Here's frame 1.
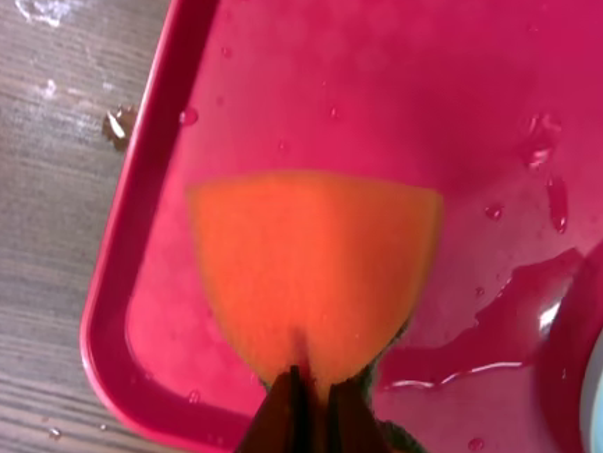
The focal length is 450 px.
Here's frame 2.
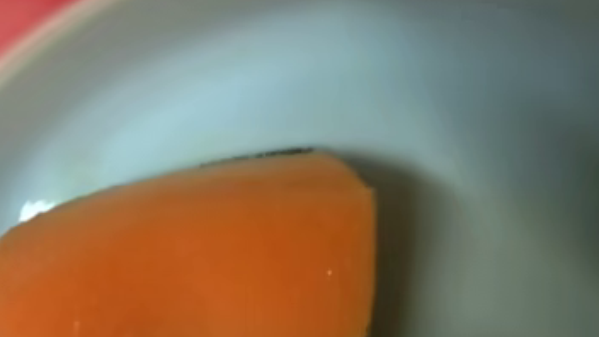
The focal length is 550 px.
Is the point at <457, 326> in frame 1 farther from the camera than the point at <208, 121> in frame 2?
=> Yes.
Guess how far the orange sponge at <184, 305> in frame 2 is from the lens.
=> Around 89 mm.
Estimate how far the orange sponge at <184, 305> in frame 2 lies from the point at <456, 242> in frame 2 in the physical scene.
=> Around 48 mm.
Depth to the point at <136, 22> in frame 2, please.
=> Around 94 mm.
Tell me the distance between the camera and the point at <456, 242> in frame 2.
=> Around 99 mm.
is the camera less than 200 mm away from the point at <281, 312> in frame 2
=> Yes.
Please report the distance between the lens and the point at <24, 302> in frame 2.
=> Around 88 mm.
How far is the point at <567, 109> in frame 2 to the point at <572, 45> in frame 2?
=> Around 11 mm.
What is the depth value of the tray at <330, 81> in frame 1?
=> Around 195 mm.
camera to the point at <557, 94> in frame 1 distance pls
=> Around 199 mm.
